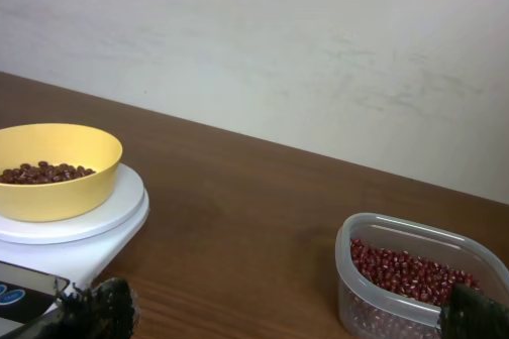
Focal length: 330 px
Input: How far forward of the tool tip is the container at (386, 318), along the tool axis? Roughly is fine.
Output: 12 cm
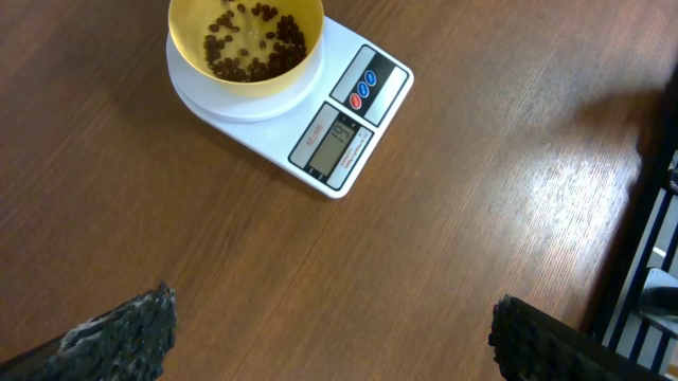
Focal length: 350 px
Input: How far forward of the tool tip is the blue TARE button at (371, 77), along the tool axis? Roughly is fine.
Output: 28 cm
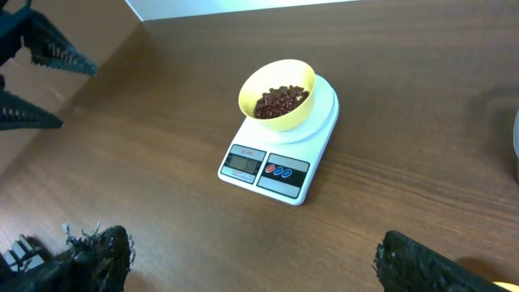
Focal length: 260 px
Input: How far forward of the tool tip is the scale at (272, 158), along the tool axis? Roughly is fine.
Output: 29 cm
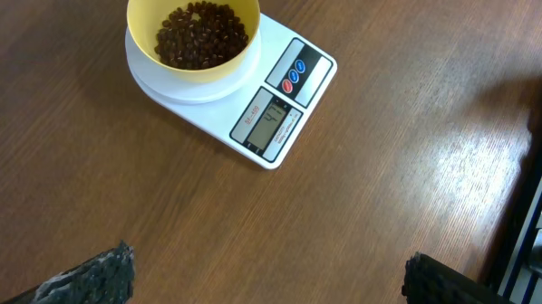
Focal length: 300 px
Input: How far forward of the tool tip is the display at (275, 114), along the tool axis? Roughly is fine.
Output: 24 cm
